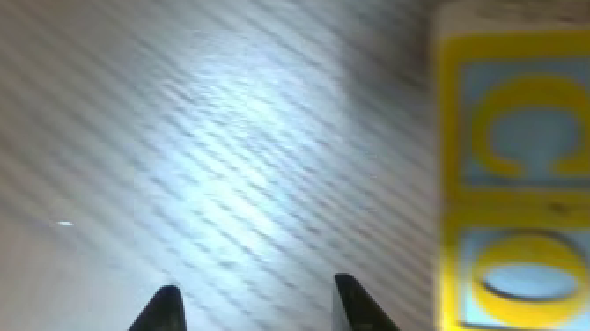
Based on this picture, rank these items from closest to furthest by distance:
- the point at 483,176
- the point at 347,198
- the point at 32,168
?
the point at 483,176 → the point at 347,198 → the point at 32,168

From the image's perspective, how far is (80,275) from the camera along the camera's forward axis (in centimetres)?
17.5

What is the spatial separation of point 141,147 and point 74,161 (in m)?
0.023

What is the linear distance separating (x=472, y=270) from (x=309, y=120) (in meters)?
0.050

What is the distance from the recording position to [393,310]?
0.502 feet

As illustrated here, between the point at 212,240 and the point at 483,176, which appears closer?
the point at 483,176

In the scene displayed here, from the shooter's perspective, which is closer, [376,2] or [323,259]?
[376,2]

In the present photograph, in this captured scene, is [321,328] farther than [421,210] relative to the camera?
Yes

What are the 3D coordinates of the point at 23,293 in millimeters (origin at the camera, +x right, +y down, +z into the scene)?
(-90, 42, 185)

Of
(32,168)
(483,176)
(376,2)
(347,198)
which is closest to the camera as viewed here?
(483,176)

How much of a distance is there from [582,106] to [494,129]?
0.013 metres

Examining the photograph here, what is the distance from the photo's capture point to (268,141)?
0.460 ft

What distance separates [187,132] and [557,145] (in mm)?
86

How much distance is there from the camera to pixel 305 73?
0.428ft

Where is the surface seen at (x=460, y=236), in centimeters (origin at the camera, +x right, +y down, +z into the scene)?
(2.8, 1.2, 10.3)

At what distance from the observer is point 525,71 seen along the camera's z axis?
89mm

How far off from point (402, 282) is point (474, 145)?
0.204 ft

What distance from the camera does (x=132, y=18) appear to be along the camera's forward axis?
0.134 metres

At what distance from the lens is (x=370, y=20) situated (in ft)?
0.400

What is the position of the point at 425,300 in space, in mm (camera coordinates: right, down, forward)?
(32, 33, 150)

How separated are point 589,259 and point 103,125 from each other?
0.115m

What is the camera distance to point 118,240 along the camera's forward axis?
165 millimetres

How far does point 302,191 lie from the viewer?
14.4cm
